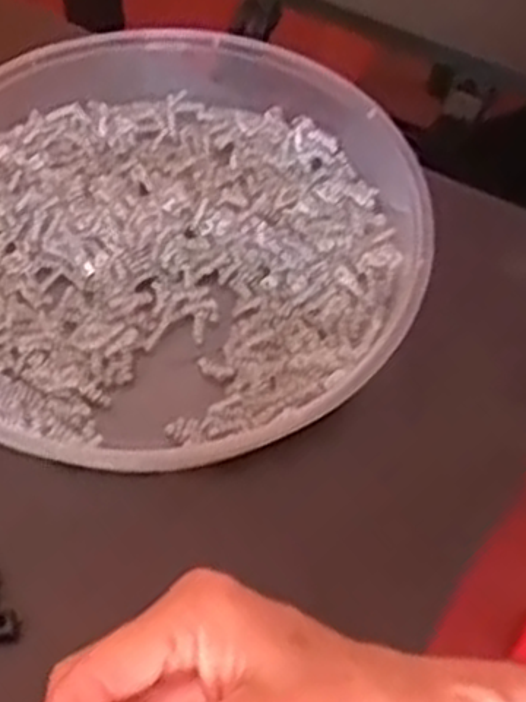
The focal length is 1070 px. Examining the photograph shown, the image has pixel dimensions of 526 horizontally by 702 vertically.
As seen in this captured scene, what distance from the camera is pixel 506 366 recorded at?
0.46 metres

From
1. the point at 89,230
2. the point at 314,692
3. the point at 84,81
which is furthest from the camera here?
the point at 84,81

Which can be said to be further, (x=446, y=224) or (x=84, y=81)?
(x=84, y=81)

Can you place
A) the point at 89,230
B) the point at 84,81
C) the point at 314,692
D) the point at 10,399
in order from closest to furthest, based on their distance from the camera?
the point at 314,692
the point at 10,399
the point at 89,230
the point at 84,81

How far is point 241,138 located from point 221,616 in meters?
0.28

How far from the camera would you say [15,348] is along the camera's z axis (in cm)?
44.6

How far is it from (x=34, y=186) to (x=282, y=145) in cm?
11.8

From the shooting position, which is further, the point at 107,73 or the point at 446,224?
the point at 107,73

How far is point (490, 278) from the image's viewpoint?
1.550 ft

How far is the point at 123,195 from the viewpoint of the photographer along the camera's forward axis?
1.593ft

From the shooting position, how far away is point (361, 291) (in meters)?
0.46

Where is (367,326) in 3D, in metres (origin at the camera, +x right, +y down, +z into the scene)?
(0.044, -0.010, 0.452)

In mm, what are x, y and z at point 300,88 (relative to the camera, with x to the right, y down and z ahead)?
(18, -127, 518)

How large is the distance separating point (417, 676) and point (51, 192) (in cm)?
27.7

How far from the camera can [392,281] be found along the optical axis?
0.46 m

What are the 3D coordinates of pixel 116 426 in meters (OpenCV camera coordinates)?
(-0.059, 0.030, 0.429)

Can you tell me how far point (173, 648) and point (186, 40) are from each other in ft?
1.04

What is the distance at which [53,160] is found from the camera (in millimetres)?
507

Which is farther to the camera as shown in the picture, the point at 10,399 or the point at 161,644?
the point at 10,399

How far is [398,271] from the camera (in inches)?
18.10

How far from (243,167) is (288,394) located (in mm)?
132

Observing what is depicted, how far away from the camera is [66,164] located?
1.660ft

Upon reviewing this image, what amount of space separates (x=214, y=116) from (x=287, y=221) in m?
0.08
